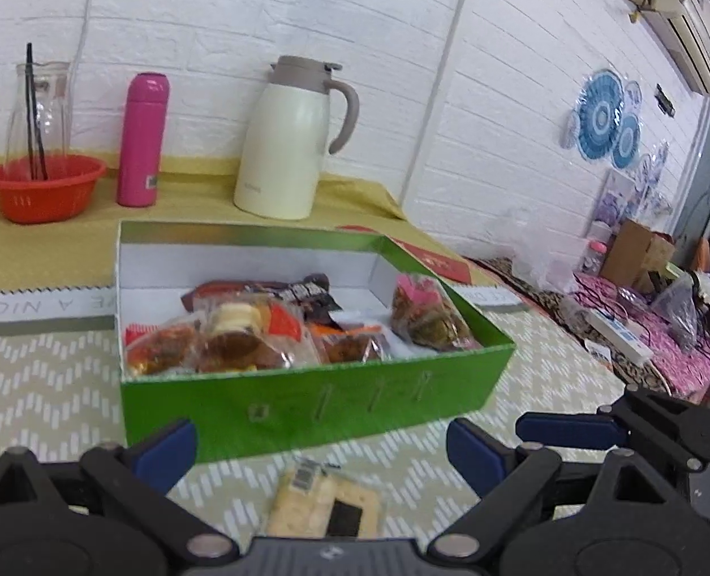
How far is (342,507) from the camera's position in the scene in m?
0.204

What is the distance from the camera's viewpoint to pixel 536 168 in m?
1.068

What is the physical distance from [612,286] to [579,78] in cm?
71.1

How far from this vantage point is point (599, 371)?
0.478 meters

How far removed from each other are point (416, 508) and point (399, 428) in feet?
0.225

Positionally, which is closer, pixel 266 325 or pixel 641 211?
pixel 266 325

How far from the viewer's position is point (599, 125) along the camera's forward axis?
3.675ft

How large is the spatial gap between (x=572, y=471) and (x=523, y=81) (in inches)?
41.46

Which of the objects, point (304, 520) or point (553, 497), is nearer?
point (553, 497)

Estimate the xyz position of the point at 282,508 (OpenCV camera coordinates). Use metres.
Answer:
(-0.037, 0.113, 0.194)

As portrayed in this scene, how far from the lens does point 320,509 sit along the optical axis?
0.653ft

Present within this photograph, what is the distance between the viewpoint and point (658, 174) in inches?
58.57

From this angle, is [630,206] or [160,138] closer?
[160,138]

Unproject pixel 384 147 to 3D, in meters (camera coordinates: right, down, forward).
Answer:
(0.062, -0.287, 0.824)

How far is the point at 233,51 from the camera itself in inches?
23.31

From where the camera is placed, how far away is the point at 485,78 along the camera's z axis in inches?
33.31

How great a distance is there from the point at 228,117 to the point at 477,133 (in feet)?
1.851

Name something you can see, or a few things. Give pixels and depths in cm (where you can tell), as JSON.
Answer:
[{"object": "glossy pink bottle", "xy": [143, 139], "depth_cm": 51.9}, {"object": "green box", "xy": [322, 402], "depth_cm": 23.5}, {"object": "clear glass jar", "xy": [39, 108]}]
